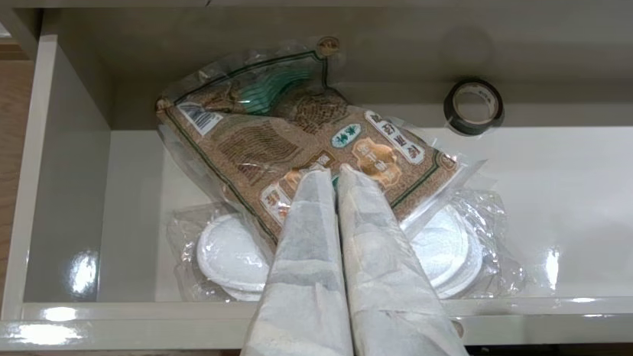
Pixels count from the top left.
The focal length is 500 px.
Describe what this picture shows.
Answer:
A gripper with two pale, wrapped fingers reaches into a light-coloured drawer containing a brown printed plastic package, white items in clear plastic and a dark roll of tape.
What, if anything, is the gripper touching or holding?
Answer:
Possibly touching the brown package
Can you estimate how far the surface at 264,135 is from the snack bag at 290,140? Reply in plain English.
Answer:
The surface at 264,135 lies at a distance from the snack bag at 290,140 of about 2.9cm.
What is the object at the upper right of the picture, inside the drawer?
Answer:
It is a dark roll of tape.
